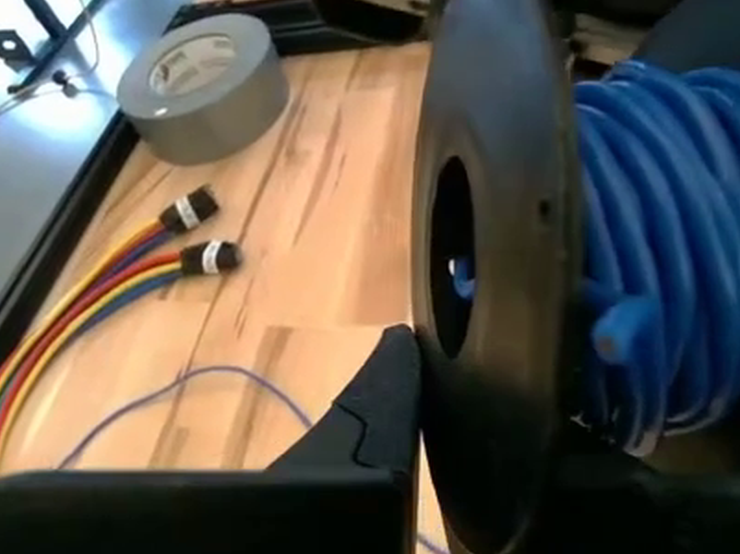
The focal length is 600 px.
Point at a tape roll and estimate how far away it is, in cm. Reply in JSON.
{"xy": [203, 85], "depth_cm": 46.8}
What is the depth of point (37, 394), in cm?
38.4
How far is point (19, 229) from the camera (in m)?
1.887
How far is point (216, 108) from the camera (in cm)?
45.4
